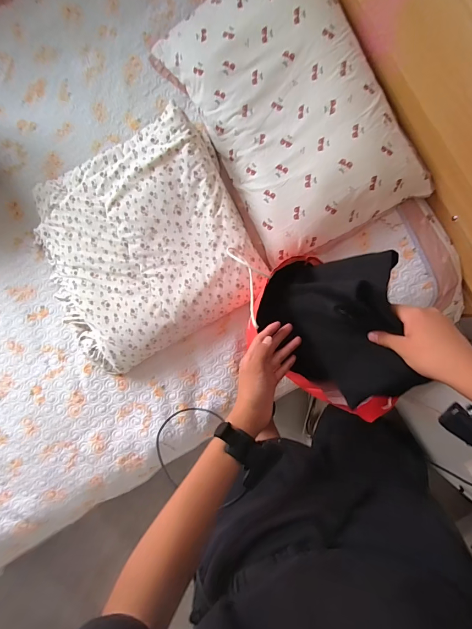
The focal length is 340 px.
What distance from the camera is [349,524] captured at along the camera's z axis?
0.42 metres

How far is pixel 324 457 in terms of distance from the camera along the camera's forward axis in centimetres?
60.1

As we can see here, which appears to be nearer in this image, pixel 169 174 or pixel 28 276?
pixel 169 174

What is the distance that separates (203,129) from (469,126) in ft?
2.08

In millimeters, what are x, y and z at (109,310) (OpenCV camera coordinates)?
(-323, -9, 857)

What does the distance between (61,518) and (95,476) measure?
0.699ft

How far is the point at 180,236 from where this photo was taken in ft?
2.77

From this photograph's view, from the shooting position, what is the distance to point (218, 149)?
91.8cm

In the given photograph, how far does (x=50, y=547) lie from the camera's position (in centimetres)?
148.9

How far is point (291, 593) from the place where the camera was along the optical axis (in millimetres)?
276

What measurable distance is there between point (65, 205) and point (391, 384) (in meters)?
0.86

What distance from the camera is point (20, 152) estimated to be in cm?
97.3

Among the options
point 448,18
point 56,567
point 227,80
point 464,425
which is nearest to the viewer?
point 464,425

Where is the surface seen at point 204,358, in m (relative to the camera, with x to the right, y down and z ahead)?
(-0.087, 0.123, 0.938)

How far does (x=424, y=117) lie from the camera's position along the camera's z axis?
0.77 m

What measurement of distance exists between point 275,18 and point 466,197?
1.995ft

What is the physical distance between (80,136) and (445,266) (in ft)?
3.47

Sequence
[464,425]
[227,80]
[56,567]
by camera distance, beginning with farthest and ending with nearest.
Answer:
[56,567] > [227,80] > [464,425]

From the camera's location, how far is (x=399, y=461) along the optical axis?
119.4 cm

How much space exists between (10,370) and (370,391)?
0.95 meters

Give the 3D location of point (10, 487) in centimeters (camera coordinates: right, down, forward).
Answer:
(-65.5, 50.3, 97.6)

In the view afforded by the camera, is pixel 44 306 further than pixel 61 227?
Yes

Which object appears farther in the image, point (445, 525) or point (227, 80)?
point (227, 80)
